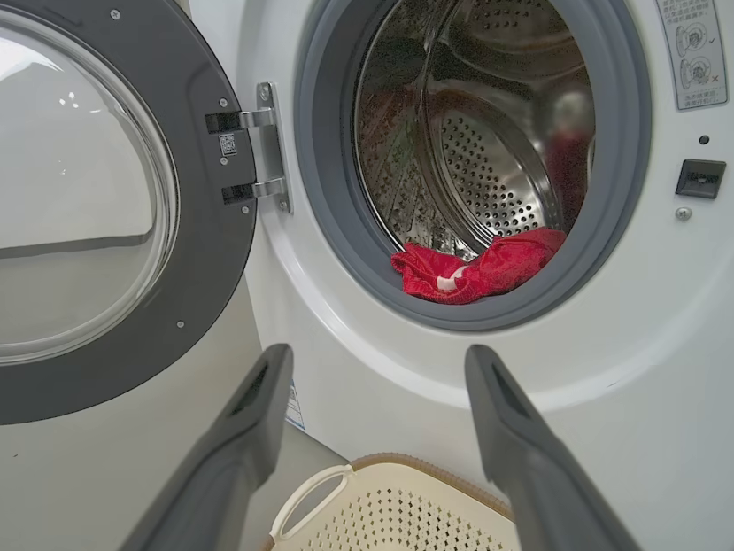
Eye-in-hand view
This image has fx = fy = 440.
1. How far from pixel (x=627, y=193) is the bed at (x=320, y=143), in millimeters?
I'd need a view that shows the bed, and this one doesn't.
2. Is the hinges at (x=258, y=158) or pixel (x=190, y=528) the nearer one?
pixel (x=190, y=528)
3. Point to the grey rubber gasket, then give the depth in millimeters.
(x=329, y=190), 500 mm
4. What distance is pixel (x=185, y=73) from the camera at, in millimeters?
431 mm
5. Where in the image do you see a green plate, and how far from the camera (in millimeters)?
I can't find the green plate in this picture.
